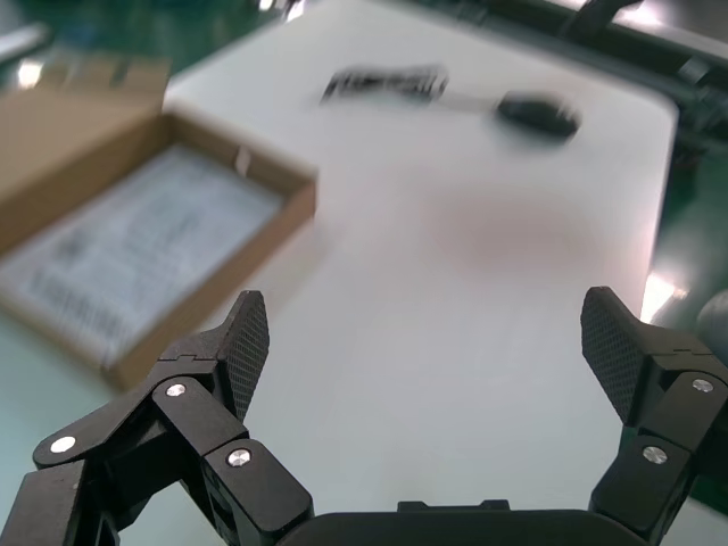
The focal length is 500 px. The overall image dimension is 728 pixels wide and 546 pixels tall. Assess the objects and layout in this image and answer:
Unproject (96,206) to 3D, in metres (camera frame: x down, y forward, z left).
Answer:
(-0.062, 0.478, 0.250)

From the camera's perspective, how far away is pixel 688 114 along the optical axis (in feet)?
5.590

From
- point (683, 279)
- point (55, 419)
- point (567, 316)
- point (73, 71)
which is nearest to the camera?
point (55, 419)

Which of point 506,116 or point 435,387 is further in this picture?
point 506,116

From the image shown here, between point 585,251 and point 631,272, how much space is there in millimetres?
50

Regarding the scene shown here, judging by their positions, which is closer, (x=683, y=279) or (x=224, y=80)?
(x=224, y=80)

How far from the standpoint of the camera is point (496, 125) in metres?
0.632

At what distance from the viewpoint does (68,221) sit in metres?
0.461

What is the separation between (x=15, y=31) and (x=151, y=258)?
6.729 feet

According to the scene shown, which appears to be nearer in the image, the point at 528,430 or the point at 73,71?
the point at 528,430

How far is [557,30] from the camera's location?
5.614 feet

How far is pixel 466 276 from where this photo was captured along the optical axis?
18.23 inches

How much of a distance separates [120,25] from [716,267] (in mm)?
2397

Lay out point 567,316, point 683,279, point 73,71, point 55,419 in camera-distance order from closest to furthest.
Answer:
point 55,419 → point 567,316 → point 73,71 → point 683,279

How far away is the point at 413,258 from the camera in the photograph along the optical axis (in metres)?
0.472

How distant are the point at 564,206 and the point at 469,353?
9.42 inches

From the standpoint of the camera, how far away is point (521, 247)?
49.6 cm

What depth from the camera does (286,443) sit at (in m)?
0.345

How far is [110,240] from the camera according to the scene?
451mm

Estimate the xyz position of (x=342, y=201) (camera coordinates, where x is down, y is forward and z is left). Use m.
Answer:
(-0.074, 0.518, 0.021)

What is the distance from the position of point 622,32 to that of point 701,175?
0.660 m

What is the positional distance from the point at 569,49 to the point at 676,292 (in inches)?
36.78

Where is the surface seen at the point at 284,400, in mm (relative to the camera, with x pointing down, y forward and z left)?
(94, 366, 57)
